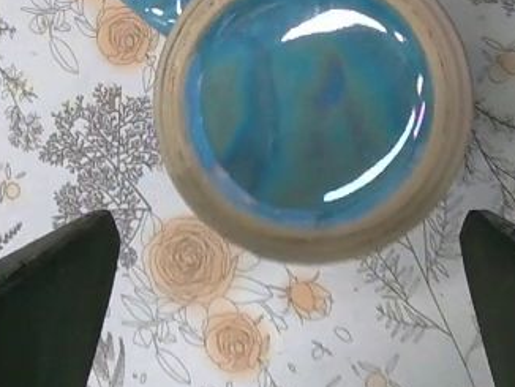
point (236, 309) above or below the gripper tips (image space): below
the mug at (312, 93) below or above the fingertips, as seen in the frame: above
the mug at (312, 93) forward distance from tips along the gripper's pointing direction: 3.2cm
